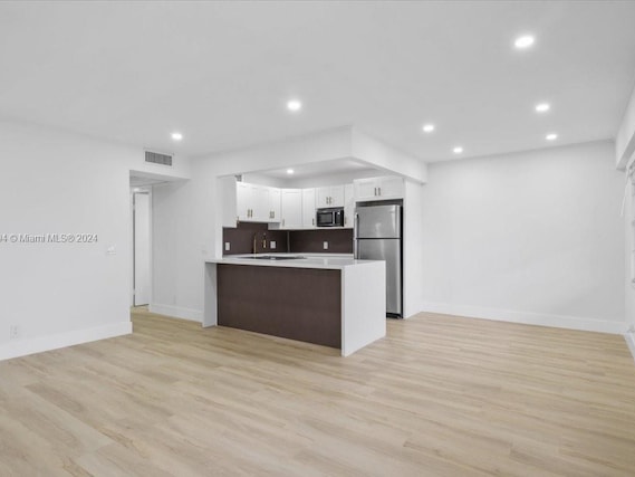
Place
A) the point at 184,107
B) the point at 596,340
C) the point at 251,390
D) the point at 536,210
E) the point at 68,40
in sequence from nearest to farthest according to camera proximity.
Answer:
the point at 68,40
the point at 251,390
the point at 184,107
the point at 596,340
the point at 536,210

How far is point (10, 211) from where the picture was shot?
424 centimetres

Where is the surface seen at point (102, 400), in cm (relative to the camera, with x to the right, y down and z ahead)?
(-177, 133, 307)

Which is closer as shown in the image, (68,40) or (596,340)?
(68,40)

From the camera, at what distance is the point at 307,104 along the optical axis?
379 centimetres

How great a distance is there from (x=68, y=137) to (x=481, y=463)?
216 inches

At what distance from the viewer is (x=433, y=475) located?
2.10m

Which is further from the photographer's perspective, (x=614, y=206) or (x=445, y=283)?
(x=445, y=283)

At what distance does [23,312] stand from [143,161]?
8.13ft

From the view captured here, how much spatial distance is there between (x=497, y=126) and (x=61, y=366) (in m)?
5.59

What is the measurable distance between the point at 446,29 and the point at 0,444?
3951mm

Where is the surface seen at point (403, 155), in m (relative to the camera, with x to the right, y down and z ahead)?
(1.33, -1.28, 5.89)

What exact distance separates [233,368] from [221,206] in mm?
2890

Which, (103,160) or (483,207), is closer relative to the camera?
(103,160)

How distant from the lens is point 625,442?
8.07ft

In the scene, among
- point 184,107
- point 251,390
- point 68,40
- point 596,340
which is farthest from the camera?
point 596,340

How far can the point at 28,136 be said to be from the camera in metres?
4.39

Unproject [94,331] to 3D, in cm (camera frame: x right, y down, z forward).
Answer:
(-296, 123, 496)

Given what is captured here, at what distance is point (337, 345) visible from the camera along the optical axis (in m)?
4.55

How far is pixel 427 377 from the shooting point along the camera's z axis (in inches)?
141

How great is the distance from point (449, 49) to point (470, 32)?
227 millimetres

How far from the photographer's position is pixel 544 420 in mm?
2744

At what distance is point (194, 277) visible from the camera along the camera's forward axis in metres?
6.10
